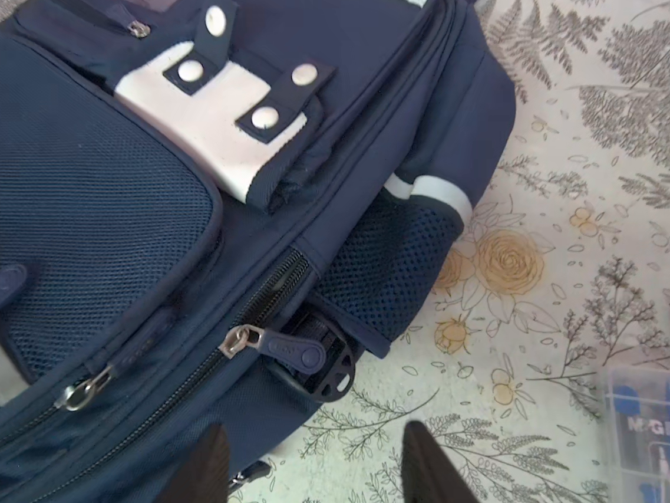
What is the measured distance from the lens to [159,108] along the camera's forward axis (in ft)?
0.660

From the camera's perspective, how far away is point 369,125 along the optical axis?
0.661 feet

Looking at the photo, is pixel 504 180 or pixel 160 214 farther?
pixel 504 180

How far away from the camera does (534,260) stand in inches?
9.83

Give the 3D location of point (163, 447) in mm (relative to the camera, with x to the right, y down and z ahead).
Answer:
(-69, 73, 161)

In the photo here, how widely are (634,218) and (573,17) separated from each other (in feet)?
0.494

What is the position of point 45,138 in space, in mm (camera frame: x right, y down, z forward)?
(-147, -53, 190)

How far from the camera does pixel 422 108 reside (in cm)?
21.6

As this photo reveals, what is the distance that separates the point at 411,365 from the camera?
0.243 meters

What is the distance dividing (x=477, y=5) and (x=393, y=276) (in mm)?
244

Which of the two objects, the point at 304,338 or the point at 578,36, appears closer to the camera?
the point at 304,338

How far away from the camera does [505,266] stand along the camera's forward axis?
0.822 feet

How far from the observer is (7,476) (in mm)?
142

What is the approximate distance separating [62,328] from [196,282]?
0.052 metres

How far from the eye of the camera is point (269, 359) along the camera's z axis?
0.176 metres

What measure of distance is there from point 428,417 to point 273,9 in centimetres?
24.3

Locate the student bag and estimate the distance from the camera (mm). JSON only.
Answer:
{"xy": [62, 183], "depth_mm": 180}

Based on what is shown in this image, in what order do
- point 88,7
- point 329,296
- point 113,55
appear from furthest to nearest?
point 88,7 > point 113,55 > point 329,296
